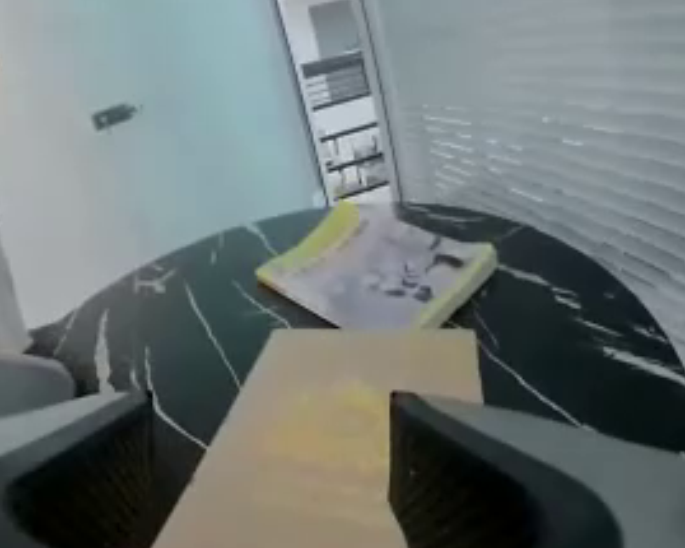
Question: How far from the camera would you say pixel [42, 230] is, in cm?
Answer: 140.6 cm

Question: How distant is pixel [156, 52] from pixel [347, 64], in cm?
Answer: 98.9 cm

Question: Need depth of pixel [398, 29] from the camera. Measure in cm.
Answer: 64.5 cm

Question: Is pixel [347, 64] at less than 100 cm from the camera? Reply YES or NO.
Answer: NO

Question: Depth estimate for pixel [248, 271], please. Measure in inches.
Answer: 22.6 in

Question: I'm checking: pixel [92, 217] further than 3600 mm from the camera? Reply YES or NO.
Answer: NO

